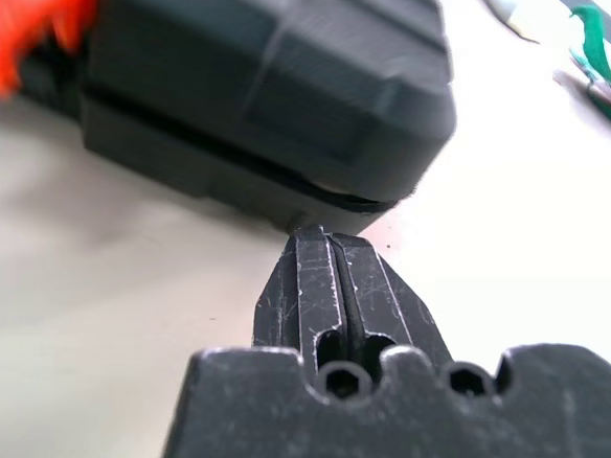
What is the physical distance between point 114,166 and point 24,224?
3.2 centimetres

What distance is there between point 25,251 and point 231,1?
0.085 m

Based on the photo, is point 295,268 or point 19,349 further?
point 19,349

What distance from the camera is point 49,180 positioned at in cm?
12.2

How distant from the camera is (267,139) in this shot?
0.116m

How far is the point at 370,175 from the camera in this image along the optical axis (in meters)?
0.125

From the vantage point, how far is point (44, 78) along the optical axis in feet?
0.386

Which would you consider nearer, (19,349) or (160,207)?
(19,349)

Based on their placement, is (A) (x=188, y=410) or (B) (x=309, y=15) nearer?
(A) (x=188, y=410)

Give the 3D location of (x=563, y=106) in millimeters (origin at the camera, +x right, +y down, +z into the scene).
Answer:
(265, -126, 427)

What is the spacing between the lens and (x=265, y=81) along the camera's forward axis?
0.104 meters

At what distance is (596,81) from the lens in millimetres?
432

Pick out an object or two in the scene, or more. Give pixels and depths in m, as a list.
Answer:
- case [271, 97]: 0.107 m

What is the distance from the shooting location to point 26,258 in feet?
0.356

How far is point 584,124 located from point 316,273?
464 mm

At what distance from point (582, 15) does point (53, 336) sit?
551 mm

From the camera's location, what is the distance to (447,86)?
12.9cm

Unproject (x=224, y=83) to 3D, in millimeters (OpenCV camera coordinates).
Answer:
(-21, -37, 105)
